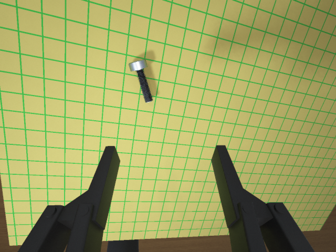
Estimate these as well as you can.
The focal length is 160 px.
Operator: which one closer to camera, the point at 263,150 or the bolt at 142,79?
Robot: the bolt at 142,79
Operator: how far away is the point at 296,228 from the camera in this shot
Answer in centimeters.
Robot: approx. 7.0 cm
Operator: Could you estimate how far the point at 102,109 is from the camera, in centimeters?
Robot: approx. 22.9 cm
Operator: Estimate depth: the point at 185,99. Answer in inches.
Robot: approx. 9.7 in
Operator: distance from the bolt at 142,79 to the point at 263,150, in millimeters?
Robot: approx. 260 mm
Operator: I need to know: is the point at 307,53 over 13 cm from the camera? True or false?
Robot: true
